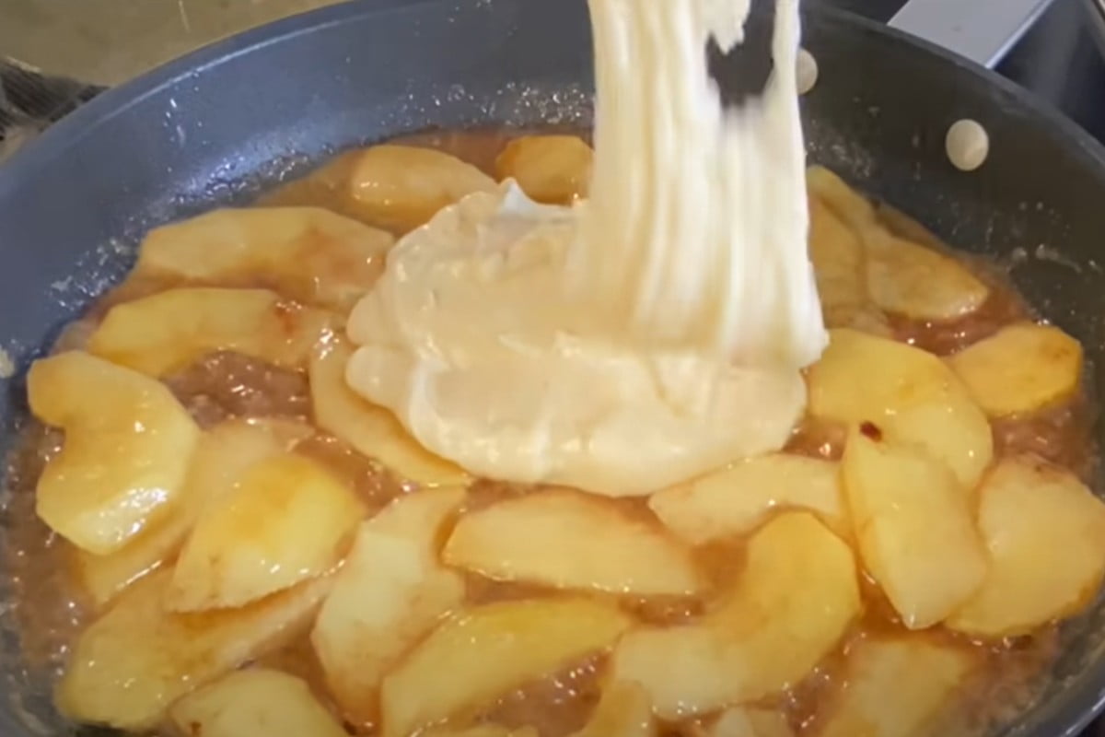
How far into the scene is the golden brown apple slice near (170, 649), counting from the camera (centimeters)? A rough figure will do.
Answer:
47 cm
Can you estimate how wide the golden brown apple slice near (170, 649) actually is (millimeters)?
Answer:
26 mm
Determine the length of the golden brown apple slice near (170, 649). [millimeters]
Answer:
63 mm
